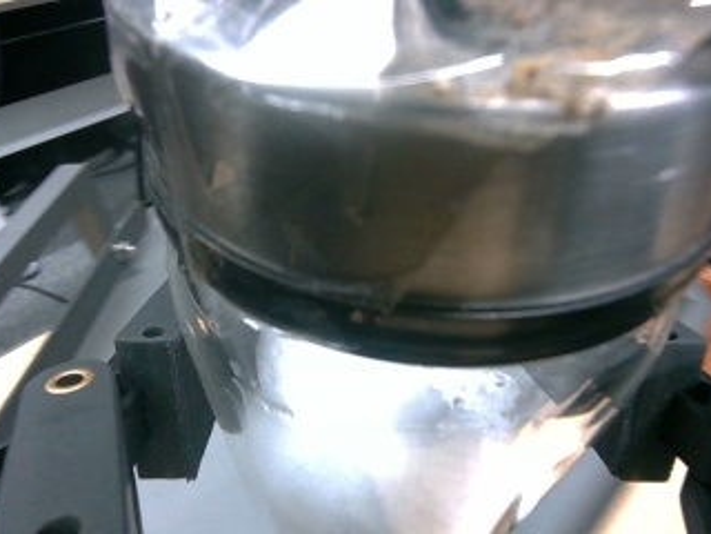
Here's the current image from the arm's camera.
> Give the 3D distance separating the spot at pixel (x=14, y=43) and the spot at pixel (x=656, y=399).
It's about 2.04 metres.
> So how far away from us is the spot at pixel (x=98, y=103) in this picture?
Around 1.60 metres.
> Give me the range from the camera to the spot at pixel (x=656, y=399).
The depth is 0.08 metres.
